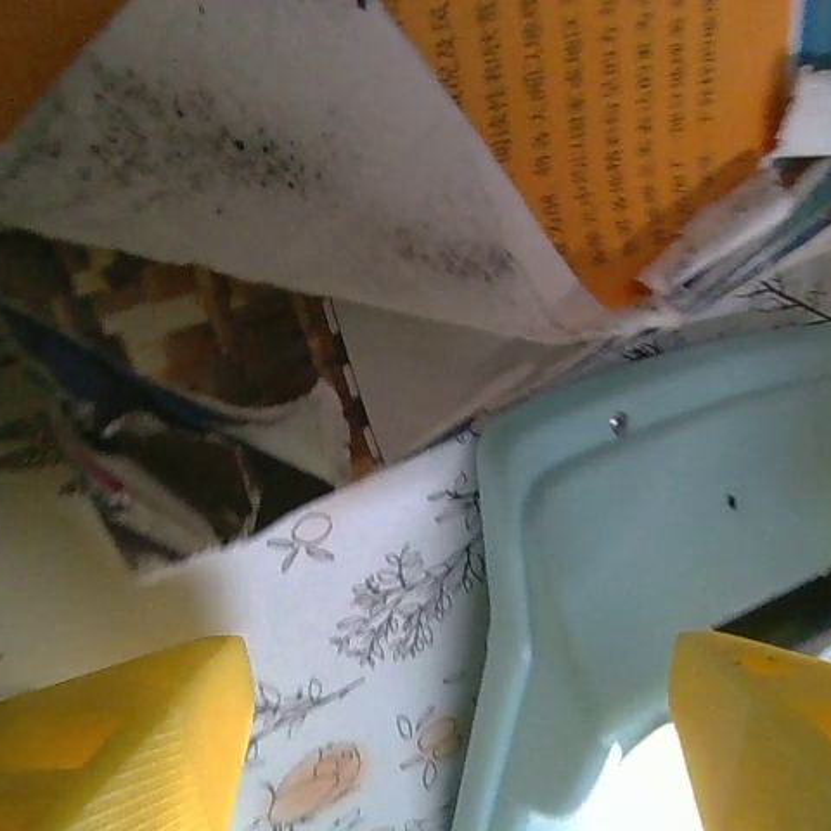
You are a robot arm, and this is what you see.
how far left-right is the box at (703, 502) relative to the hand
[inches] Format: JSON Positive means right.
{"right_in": 1.7}
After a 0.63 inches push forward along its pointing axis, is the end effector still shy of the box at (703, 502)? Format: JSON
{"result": true}
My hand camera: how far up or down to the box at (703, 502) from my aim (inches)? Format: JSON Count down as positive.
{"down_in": -0.3}
